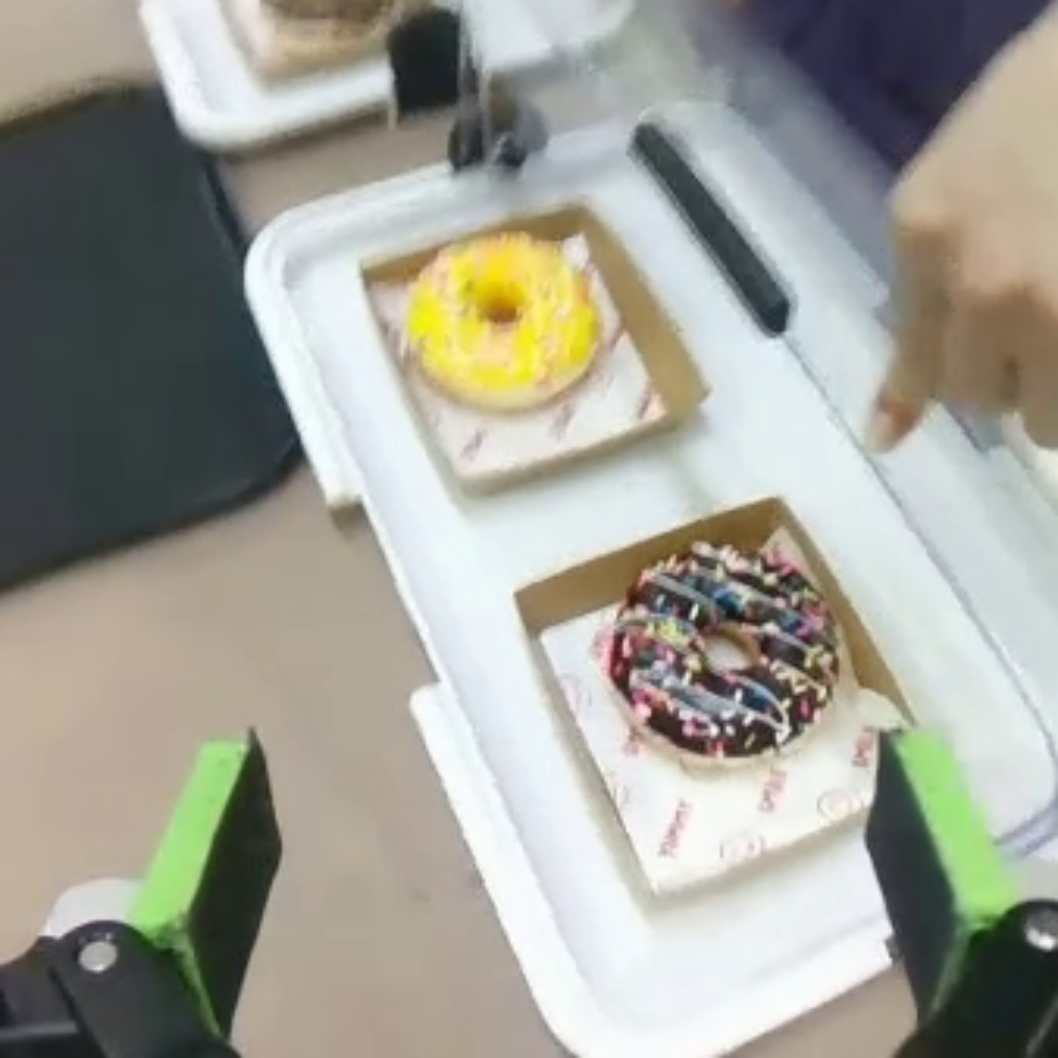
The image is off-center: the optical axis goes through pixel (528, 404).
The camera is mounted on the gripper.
Q1. With axes x right, y down, z forward, give the vector in centimeters that goes from the camera to the donut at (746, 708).
A1. (8.4, 11.6, 41.7)

